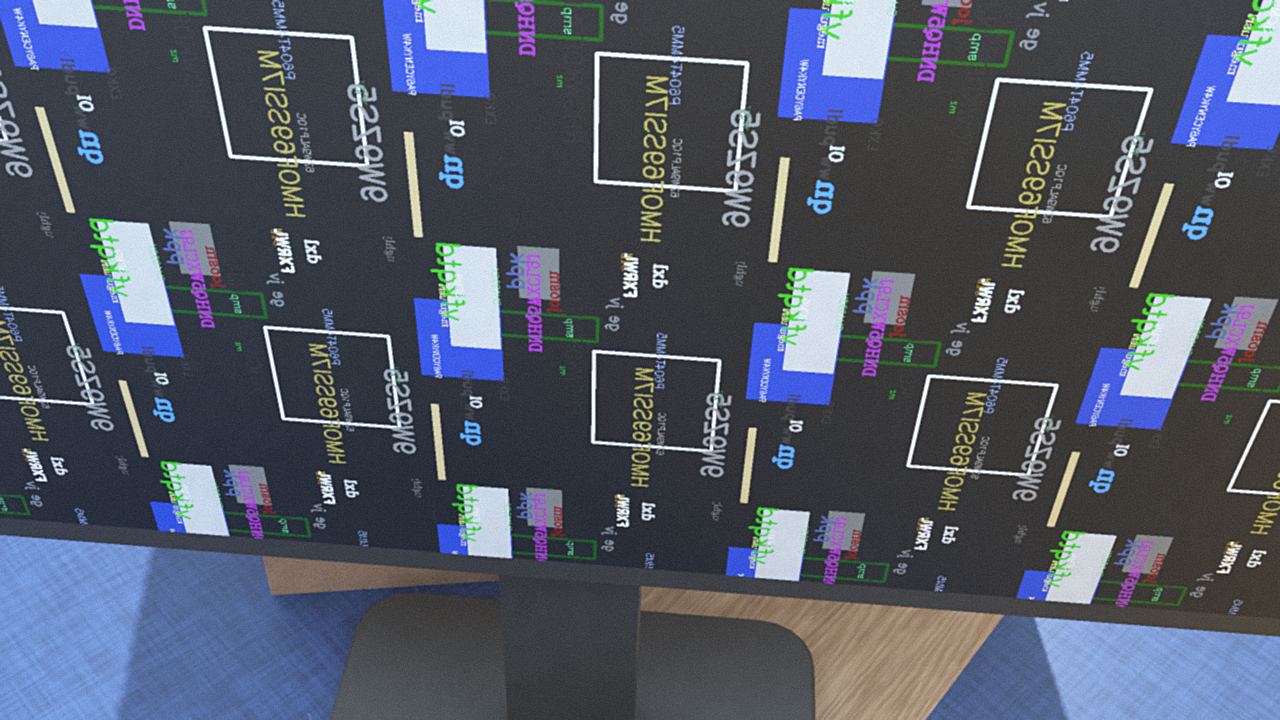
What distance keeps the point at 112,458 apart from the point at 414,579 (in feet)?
0.722

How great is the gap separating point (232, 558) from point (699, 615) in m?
0.239

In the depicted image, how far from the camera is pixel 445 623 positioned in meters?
0.658

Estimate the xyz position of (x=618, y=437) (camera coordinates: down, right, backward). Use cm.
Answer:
(2.6, -0.7, -46.4)

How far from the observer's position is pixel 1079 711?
2.114ft

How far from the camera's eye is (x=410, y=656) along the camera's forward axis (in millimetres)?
643

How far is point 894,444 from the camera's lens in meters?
0.457

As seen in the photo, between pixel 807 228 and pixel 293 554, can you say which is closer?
pixel 807 228

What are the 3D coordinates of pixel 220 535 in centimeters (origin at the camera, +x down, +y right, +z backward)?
(6.6, -15.8, -51.6)

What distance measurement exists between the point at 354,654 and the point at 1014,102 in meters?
0.417

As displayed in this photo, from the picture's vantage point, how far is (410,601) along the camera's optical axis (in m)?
0.667

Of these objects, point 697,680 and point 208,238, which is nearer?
point 208,238

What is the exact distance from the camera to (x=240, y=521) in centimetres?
50.9

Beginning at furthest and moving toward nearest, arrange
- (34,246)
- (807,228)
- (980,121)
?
(34,246) → (807,228) → (980,121)

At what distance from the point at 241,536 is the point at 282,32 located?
21.8 centimetres

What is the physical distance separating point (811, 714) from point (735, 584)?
5.70 inches

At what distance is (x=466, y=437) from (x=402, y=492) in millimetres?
39

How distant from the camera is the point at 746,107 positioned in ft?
1.232

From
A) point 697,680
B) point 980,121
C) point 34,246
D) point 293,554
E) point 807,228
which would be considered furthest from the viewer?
point 697,680

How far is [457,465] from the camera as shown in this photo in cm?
48.0

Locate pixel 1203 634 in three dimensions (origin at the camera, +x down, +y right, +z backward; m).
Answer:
(0.136, 0.280, -0.680)

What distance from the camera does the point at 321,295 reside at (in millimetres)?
432
